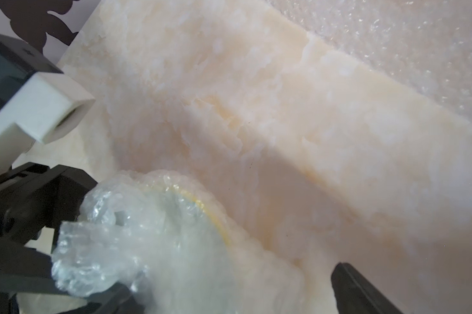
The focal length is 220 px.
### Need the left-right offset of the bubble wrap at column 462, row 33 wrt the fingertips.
Right 5 inches.

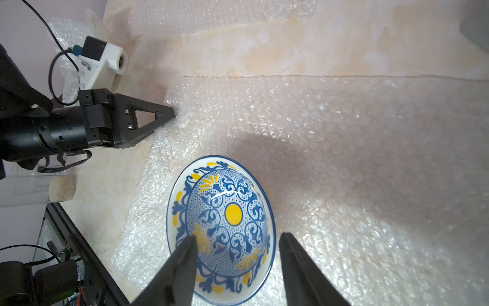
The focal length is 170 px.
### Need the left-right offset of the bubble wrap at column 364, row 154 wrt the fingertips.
Right 4 inches.

